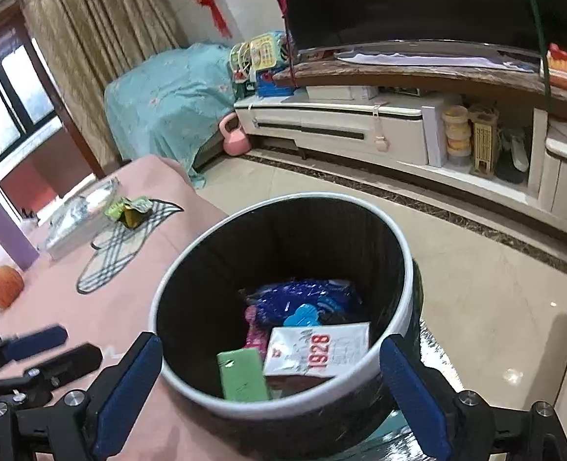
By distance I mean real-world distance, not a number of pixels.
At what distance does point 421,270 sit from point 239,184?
1.032 metres

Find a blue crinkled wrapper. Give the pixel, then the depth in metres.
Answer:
(302, 299), 0.288 metres

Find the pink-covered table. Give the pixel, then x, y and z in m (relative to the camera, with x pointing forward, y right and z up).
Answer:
[175, 455], at (0.150, -0.071, -0.150)

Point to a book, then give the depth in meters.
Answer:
(77,220), 0.494 meters

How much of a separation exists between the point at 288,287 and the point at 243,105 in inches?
59.33

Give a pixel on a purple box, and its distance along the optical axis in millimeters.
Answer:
(11, 235), 466 millimeters

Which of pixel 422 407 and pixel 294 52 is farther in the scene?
pixel 294 52

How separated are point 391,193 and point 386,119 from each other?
27.4 centimetres

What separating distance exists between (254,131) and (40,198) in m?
3.253

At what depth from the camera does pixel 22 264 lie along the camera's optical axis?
0.491 m

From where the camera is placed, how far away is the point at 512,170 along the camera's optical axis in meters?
0.746

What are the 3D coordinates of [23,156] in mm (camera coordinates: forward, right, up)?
(2686, -3263, 1028)

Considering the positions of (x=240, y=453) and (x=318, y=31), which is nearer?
(x=240, y=453)

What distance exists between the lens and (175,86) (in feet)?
5.317

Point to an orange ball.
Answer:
(4,286)

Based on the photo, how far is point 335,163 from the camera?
52.87 inches

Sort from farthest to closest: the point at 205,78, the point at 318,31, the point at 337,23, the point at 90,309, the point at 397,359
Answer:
the point at 205,78 → the point at 318,31 → the point at 337,23 → the point at 90,309 → the point at 397,359

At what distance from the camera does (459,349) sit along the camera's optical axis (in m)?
0.568

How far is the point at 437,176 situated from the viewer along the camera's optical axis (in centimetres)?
91.2

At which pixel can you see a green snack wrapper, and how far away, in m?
[128,209], 0.394 m

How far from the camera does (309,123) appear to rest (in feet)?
4.142

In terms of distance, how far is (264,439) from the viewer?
0.151m

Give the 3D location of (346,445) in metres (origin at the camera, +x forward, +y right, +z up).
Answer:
(0.172, 0.047, -0.151)
